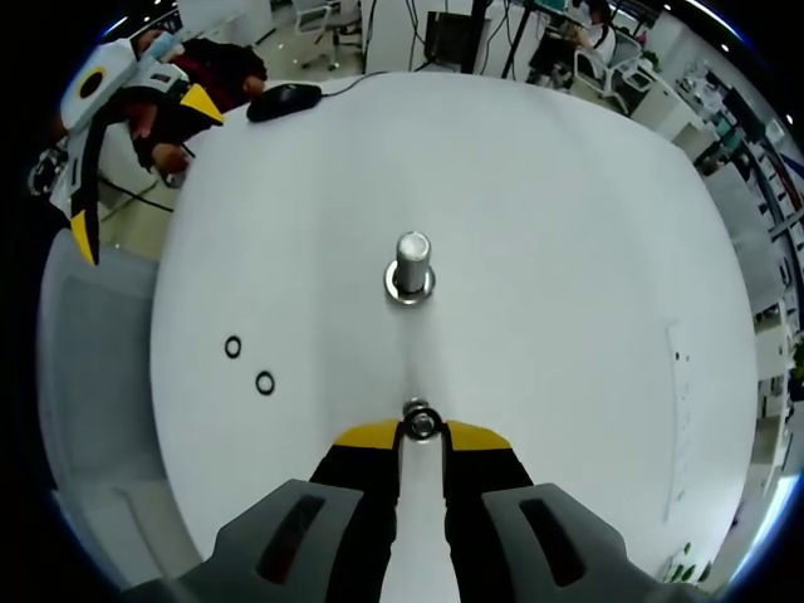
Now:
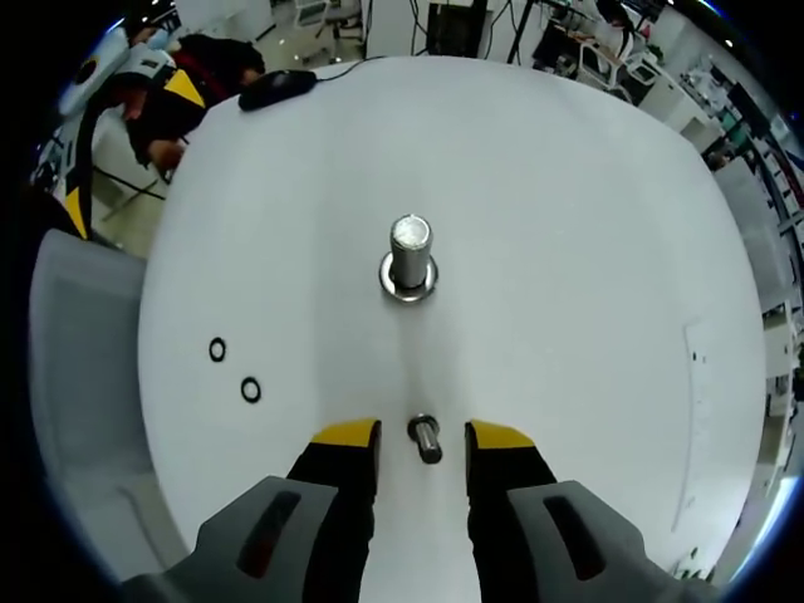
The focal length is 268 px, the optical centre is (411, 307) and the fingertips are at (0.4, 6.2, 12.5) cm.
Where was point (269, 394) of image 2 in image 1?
[281, 387]
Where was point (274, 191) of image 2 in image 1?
[284, 203]
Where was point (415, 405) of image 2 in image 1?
[412, 398]
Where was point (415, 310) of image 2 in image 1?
[414, 312]
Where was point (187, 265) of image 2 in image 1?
[201, 268]
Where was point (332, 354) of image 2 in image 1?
[339, 352]
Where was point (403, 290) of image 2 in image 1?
[405, 294]
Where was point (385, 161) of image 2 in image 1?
[386, 176]
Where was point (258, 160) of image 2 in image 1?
[267, 173]
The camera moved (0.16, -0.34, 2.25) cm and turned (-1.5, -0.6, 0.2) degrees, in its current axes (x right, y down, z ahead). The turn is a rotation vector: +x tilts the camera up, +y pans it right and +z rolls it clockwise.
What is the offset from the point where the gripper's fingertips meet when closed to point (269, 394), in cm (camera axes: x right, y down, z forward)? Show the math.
In image 1: (281, 387)
Lens distortion: too large to triangulate
Estimated depth ≈ 15.4 cm
Right of the camera ≈ -9.5 cm
Down from the camera ≈ 5.8 cm
Offset = (right, down, depth) − fingertips = (-9.5, 5.8, 15.4) − (0.4, 6.2, 12.5) = (-9.9, -0.4, 2.9) cm
Would the fingertips close on that exact spot? no
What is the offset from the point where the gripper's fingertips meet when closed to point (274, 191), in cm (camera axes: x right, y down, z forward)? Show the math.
In image 1: (284, 203)
Lens distortion: too large to triangulate
Estimated depth ≈ 19.2 cm
Right of the camera ≈ -11.7 cm
Down from the camera ≈ -9.9 cm
Offset = (right, down, depth) − fingertips = (-11.7, -9.9, 19.2) − (0.4, 6.2, 12.5) = (-12.1, -16.1, 6.7) cm
Would the fingertips close on that exact spot? no
